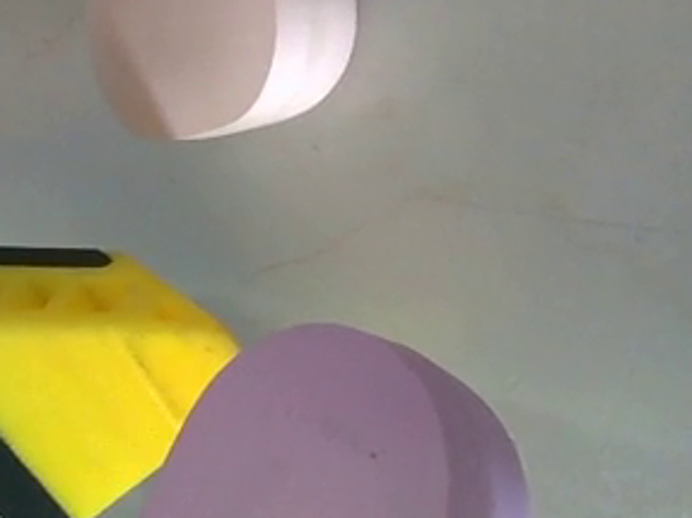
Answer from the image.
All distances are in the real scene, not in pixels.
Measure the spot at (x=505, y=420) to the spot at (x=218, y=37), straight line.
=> Around 8.5 cm
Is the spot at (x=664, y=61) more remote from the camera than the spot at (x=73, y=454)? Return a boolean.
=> False
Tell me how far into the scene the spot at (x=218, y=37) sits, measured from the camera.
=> Around 16.7 cm
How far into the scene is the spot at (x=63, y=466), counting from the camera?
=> Around 18.6 cm
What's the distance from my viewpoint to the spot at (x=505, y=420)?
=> Around 17.1 cm
